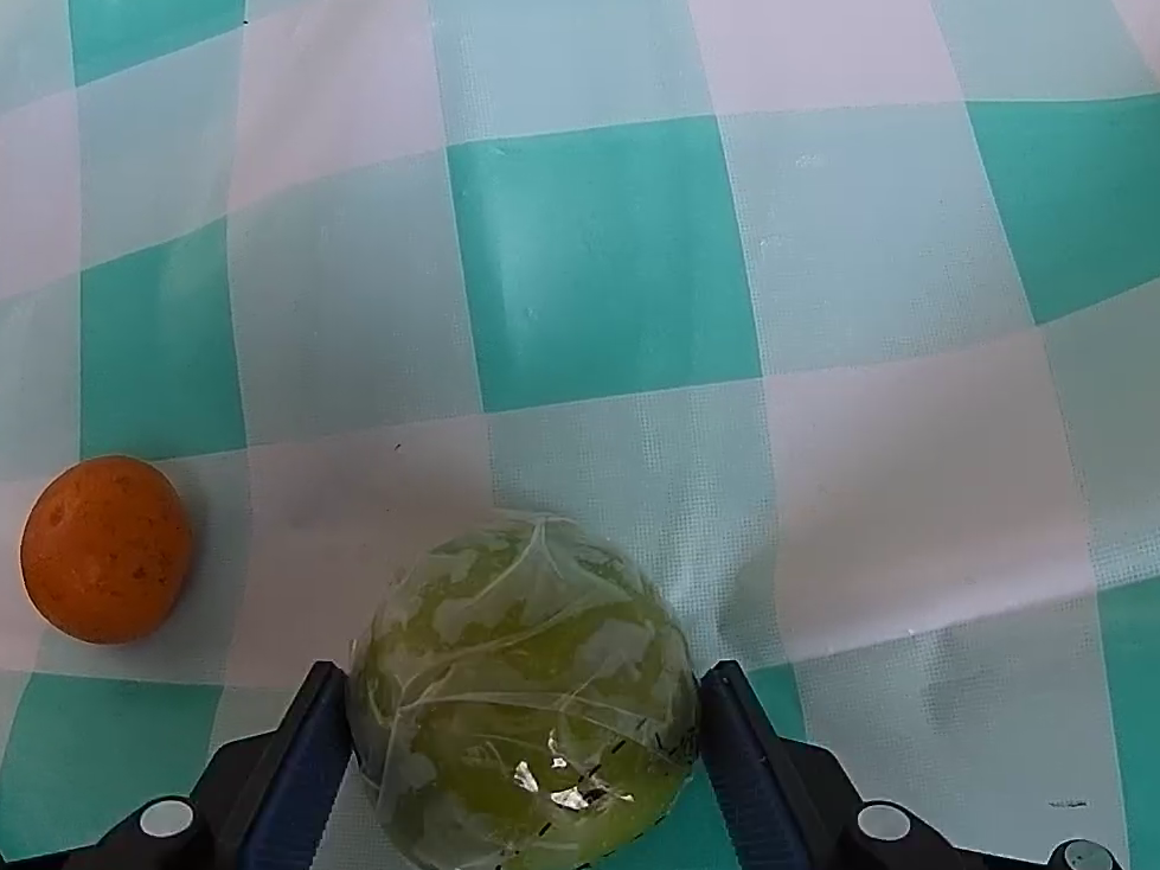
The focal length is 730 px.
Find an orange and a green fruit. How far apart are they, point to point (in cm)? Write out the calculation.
Orange: pixel (109, 531), depth ~ 12.9 cm
Green fruit: pixel (524, 703), depth ~ 9.5 cm
Difference in the image plane ~ 8.6 cm
Depth difference = 12.9 - 9.5 = 3.4 cm
Total distance = sqrt(difference in the image plane**2 + depth difference**2) = sqrt(8.6**2 + 3.4**2) = 9.2 cm
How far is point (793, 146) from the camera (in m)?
0.130
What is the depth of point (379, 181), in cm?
14.4
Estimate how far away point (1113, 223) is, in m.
0.101
